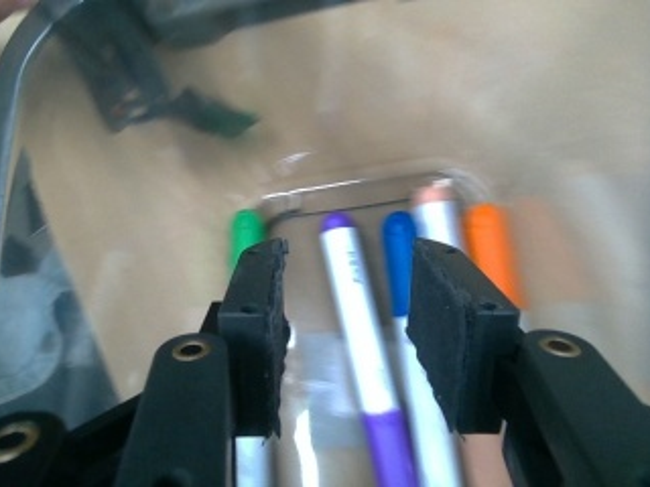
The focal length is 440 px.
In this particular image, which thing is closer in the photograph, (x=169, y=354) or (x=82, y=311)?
(x=169, y=354)

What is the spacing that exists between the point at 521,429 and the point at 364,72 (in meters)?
0.21

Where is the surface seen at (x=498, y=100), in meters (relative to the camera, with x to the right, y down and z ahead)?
(0.086, -0.071, 0.222)

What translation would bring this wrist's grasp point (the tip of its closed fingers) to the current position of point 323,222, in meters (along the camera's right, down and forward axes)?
(-0.006, -0.016, 0.094)

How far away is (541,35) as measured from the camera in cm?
22.6

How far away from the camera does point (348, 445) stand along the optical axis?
0.644 ft

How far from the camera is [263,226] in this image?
222 millimetres

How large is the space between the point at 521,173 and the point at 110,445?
204mm

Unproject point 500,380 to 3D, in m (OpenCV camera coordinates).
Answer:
(0.029, 0.023, 0.074)

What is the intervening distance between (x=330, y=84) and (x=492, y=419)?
8.18 inches

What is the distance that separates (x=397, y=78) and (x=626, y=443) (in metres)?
0.22

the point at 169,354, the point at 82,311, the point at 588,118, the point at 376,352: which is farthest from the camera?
the point at 82,311

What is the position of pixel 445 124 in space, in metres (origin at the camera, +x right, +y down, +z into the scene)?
(0.061, -0.060, 0.225)

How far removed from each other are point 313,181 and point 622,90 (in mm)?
153

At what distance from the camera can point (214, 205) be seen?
238 mm

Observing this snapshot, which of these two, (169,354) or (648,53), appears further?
(648,53)

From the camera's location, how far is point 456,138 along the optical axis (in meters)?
0.22

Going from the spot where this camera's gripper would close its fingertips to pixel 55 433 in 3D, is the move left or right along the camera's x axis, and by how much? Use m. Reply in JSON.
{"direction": "left", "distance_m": 0.040}

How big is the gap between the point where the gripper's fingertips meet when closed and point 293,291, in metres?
0.11

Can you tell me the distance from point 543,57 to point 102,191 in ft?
0.82

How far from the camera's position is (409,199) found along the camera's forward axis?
21.9 centimetres

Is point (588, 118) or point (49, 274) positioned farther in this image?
point (49, 274)

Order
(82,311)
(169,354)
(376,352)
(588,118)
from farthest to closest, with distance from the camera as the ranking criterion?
(82,311)
(588,118)
(376,352)
(169,354)

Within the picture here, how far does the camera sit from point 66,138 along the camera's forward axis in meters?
0.27

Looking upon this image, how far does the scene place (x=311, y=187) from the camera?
0.23m

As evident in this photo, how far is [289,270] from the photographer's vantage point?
22.1 cm

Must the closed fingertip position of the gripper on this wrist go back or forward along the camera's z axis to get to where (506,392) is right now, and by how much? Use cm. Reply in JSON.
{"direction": "back", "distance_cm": 3.9}
